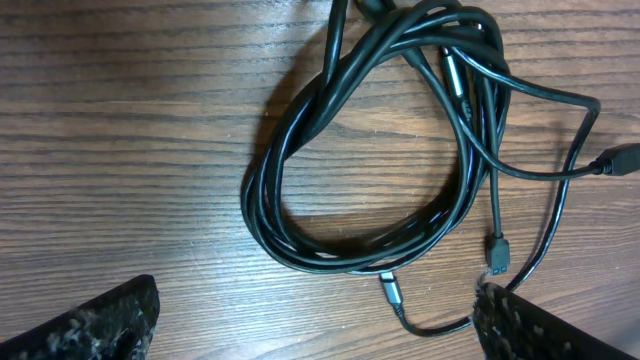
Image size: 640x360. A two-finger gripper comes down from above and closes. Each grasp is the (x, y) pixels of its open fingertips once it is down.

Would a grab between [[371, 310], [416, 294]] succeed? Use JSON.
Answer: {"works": true}

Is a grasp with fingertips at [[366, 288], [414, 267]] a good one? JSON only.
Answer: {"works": false, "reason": "slips"}

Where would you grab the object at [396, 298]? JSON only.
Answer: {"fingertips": [[375, 311], [416, 292]]}

